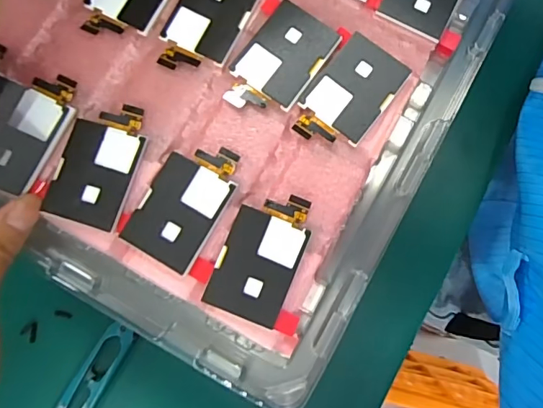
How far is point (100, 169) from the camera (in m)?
0.218
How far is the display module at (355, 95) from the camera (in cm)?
23.0
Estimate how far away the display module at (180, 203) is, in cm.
21.7
